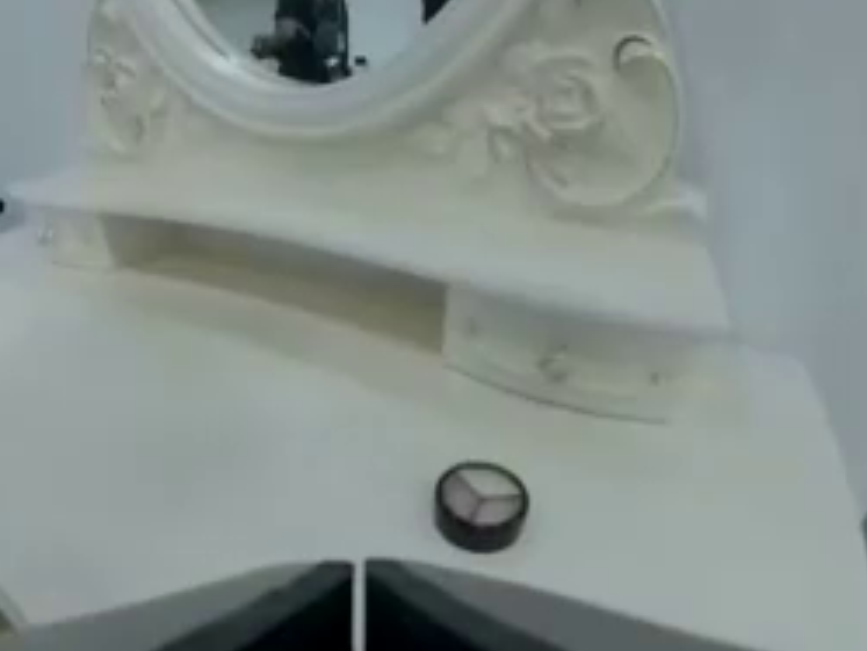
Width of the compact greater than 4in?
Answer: no
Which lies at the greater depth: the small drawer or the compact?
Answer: small drawer
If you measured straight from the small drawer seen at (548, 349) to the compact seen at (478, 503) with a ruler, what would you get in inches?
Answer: 4.7
